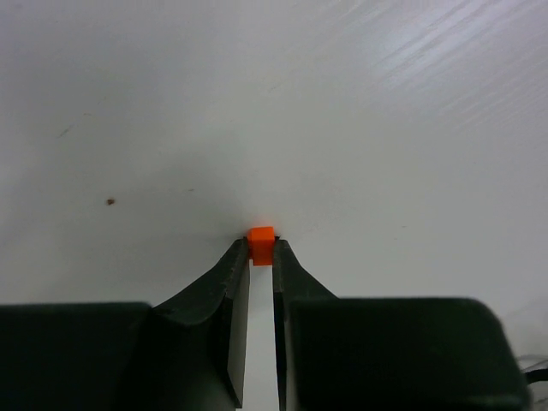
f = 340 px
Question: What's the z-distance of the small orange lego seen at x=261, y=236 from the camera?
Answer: Estimated at 6 in.

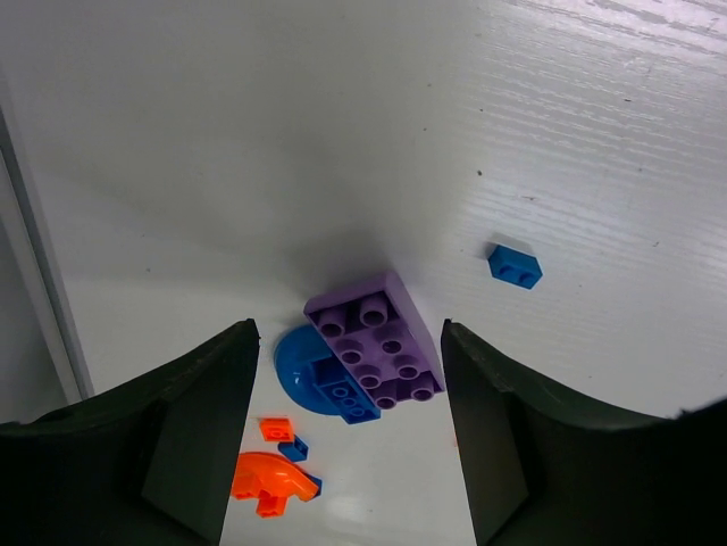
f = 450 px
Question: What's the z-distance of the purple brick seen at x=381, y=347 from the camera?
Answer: Estimated at 6 in.

